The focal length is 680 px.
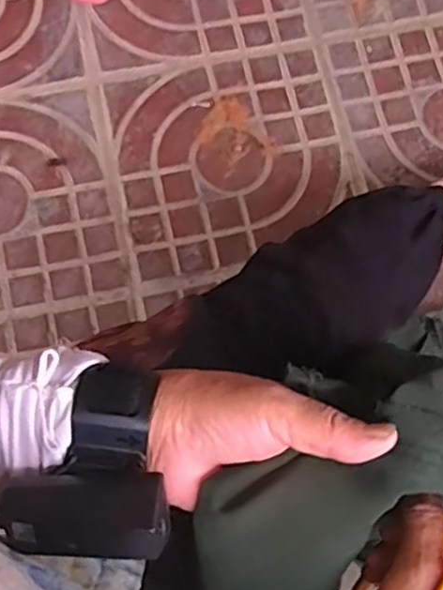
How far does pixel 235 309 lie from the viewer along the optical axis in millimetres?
507

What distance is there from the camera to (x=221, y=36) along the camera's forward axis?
1.031 m

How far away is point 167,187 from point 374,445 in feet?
2.318

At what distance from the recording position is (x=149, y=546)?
0.913 ft

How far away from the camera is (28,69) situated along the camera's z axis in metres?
1.024

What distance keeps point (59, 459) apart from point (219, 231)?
64.6cm

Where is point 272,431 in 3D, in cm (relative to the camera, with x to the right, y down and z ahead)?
(2.3, 6.2, 30.2)

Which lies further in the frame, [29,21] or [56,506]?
[29,21]

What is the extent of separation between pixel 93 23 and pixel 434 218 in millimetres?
614

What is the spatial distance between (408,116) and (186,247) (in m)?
0.362

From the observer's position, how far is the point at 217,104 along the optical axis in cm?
98.4

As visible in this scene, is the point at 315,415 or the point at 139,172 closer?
the point at 315,415

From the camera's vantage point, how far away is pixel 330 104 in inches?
38.84

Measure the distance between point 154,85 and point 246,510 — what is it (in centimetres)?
81.2

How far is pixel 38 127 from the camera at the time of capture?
3.237ft

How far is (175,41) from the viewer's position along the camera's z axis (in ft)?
3.377

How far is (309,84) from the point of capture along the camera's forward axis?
998 millimetres

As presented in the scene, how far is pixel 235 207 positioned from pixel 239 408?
65.5cm

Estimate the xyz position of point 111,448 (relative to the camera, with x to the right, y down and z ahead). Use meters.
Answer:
(-0.051, 0.072, 0.315)

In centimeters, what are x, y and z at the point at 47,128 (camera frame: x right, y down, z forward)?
(-23.7, -22.3, 98.6)

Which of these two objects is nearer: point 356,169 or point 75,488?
point 75,488
